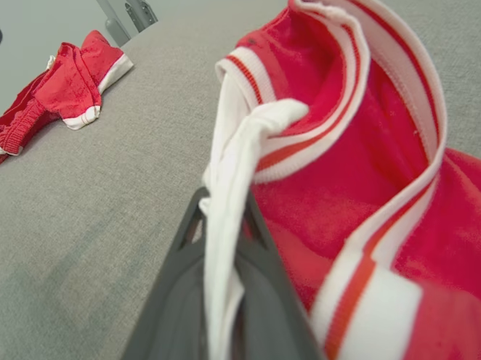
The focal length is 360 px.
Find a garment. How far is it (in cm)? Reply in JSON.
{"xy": [61, 96], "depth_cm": 41.8}
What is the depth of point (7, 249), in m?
0.302
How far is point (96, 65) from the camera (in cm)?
42.7
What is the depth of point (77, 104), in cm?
40.7
